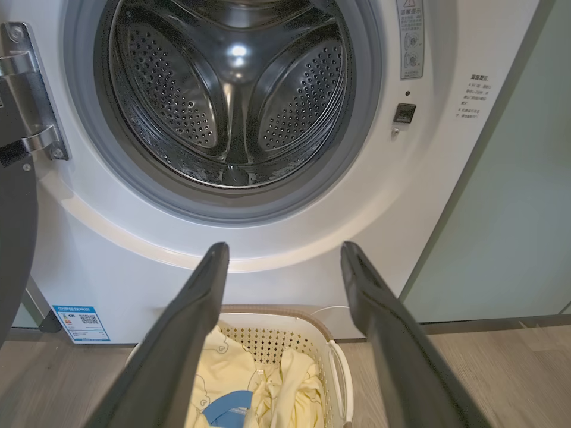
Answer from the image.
farther from camera (the spot at pixel (94, 273) vs the spot at pixel (361, 154)): The spot at pixel (94, 273)
closer: the spot at pixel (390, 264) or the spot at pixel (492, 334): The spot at pixel (390, 264)
the spot at pixel (524, 213) depth value: 0.420 m
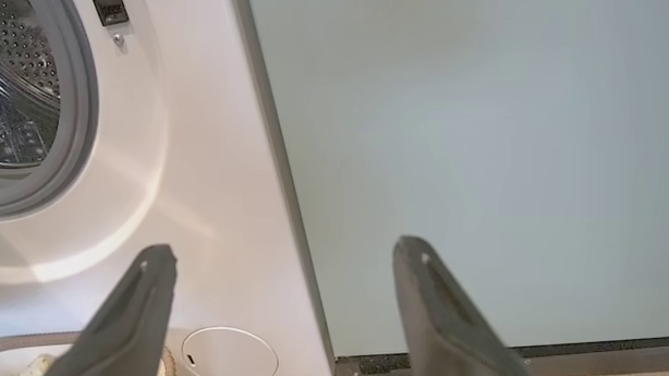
farther from camera (the spot at pixel (390, 15) vs the spot at pixel (599, 178)): The spot at pixel (599, 178)
the spot at pixel (251, 210) depth value: 0.470 m
